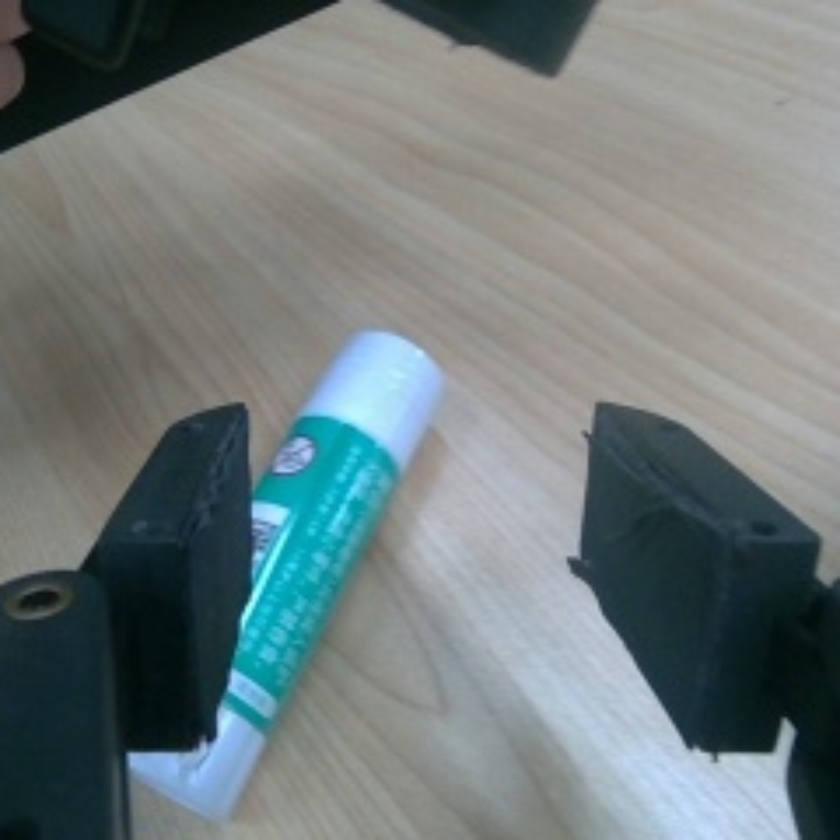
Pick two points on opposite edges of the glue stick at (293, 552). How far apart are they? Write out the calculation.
Physical span ≈ 9.5 cm
Edge pixels: (168, 797), (401, 342)
Apparent span = √((401 − 168)² + (797 − 342)²) = 511 px
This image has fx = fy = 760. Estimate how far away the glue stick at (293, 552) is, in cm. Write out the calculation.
Distance = focal length × physical span / apparent span = 760 × 9.5 / 511 = 14.1 cm
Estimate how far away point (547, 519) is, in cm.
15.8
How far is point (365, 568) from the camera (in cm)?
15.6
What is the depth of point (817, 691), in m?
0.066
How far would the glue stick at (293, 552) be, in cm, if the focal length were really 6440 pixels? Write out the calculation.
Distance = focal length × physical span / apparent span = 6440 × 9.5 / 511 = 119.7 cm
